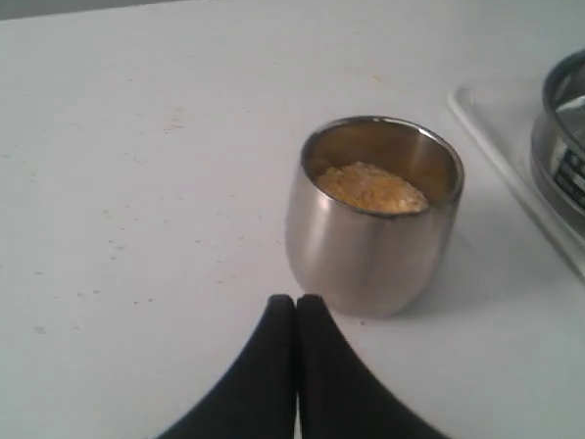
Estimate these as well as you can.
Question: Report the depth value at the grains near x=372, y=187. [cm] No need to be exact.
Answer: 23 centimeters

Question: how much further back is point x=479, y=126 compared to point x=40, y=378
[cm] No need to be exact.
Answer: 14 centimeters

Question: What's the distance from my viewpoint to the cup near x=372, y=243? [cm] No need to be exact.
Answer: 19 centimeters

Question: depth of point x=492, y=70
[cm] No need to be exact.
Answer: 42 centimeters

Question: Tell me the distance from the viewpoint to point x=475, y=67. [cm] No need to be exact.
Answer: 43 centimeters

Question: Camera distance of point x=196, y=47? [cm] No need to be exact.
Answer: 43 centimeters

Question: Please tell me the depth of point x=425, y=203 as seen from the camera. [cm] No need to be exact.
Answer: 22 centimeters

